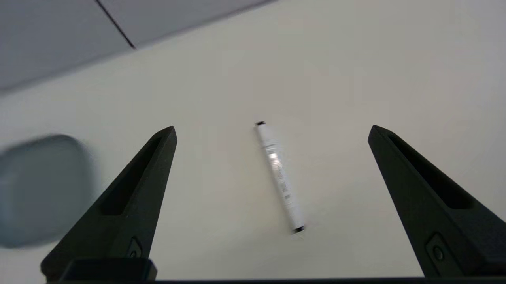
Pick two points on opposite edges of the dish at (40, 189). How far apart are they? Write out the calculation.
Real size ≈ 14.3 cm
Opposite edges: (49, 135), (49, 243)
Size in the image = 243 - 135 = 108 px
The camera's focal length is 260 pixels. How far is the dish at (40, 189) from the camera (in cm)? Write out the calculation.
Distance = focal length · real size / size in the image = 260 · 14.3 / 108 = 34.4 cm
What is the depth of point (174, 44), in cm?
40.7
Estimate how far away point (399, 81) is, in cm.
38.7
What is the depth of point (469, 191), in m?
0.343
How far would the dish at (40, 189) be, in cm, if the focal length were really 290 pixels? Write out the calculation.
Distance = focal length · real size / size in the image = 290 · 14.3 / 108 = 38.4 cm
